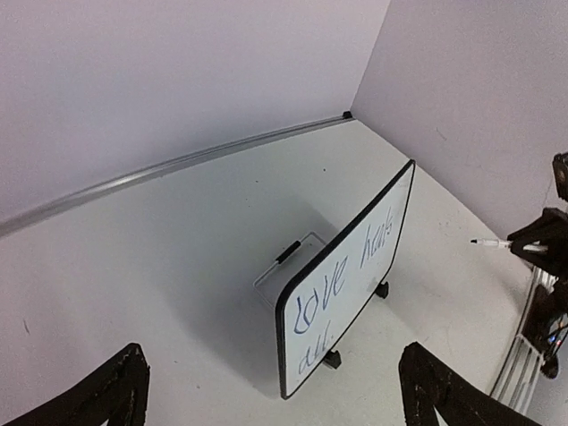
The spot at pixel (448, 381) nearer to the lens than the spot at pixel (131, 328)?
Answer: Yes
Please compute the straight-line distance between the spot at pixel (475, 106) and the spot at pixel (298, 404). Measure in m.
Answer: 0.783
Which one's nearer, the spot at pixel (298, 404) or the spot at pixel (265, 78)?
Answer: spot at pixel (298, 404)
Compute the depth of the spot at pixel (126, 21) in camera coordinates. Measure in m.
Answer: 0.362
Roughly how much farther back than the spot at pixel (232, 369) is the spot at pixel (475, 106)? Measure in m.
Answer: 0.310
